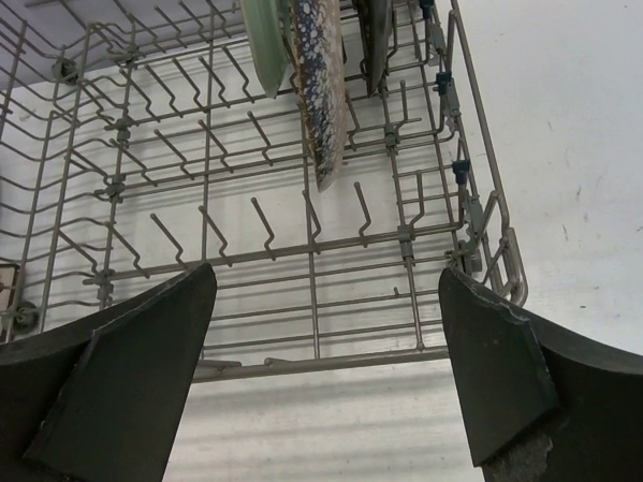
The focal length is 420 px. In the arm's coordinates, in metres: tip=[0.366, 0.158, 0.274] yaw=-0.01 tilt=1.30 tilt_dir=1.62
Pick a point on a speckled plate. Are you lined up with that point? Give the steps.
Speckled plate: at (316, 19)
Going straight down, the gripper lands at: (397, 359)
Offset right in the image ≈ -0.007 m
Offset up in the image ≈ 0.129 m
Image right, in the arm's axes = (cos(yaw), sin(yaw)) = (cos(-0.01), sin(-0.01)) = (1.000, -0.010)
Image up, in the arm's axes = (-sin(yaw), cos(yaw)) = (0.010, 1.000)
Move = offset right · image right + offset up · image up = -0.007 · (1.000, -0.010) + 0.129 · (0.010, 1.000) = (-0.006, 0.129) m
New position = tip + move = (0.366, 0.158) + (-0.006, 0.129) = (0.360, 0.287) m
Length of the move = √((-0.006)² + 0.129²) = 0.129 m
Lined up (within 0.02 m)? 0.129 ≥ 0.02, so no
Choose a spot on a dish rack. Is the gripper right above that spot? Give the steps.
Dish rack: at (154, 164)
Going straight down, the gripper lands at: (397, 359)
Offset right in the image ≈ -0.272 m
Offset up in the image ≈ 0.221 m
Image right, in the arm's axes = (cos(yaw), sin(yaw)) = (cos(-0.01), sin(-0.01)) = (1.000, -0.010)
Image up, in the arm's axes = (-sin(yaw), cos(yaw)) = (0.010, 1.000)
Move = offset right · image right + offset up · image up = -0.272 · (1.000, -0.010) + 0.221 · (0.010, 1.000) = (-0.270, 0.224) m
New position = tip + move = (0.366, 0.158) + (-0.270, 0.224) = (0.096, 0.382) m
Length of the move = √((-0.270)² + 0.224²) = 0.351 m
Lined up (within 0.02 m)? 0.351 ≥ 0.02, so no
